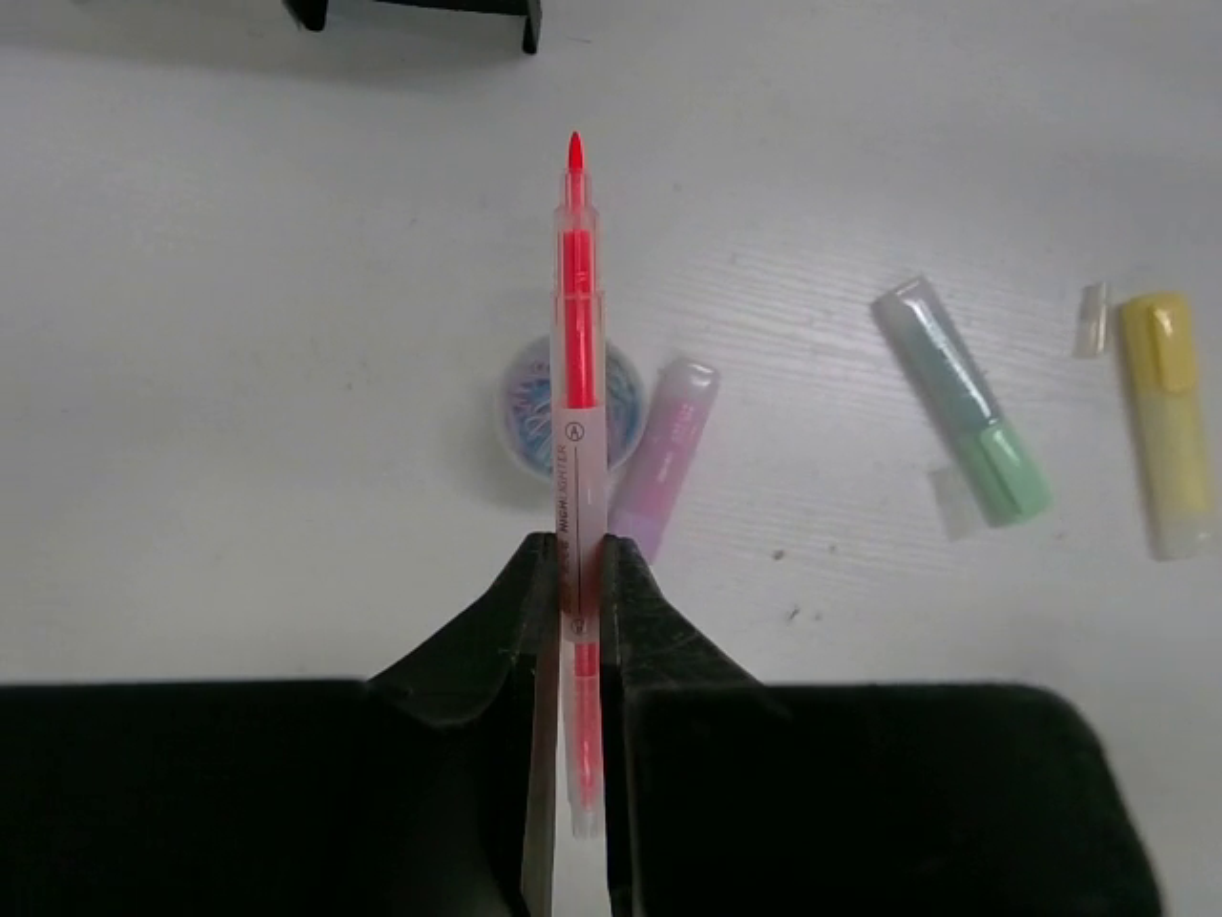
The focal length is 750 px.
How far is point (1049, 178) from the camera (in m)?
0.340
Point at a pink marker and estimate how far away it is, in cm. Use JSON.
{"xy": [684, 396], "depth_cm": 32.4}
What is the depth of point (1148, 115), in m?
0.341
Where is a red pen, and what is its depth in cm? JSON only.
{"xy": [579, 348], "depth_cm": 12.9}
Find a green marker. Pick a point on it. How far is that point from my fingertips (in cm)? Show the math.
Where the fingertips would meet: at (587, 550), depth ≈ 14.9 cm
Green marker: at (999, 467), depth ≈ 32.5 cm
Ahead = object depth − fingertip depth = 32.5 − 14.9 = 17.6 cm
Right of the fingertips ≈ 17.3 cm
Down from the fingertips ≈ -1.7 cm
Distance = √(ahead² + right² + down²) = √(17.6² + 17.3² + (-1.7)²) = 24.7 cm
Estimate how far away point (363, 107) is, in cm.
33.9
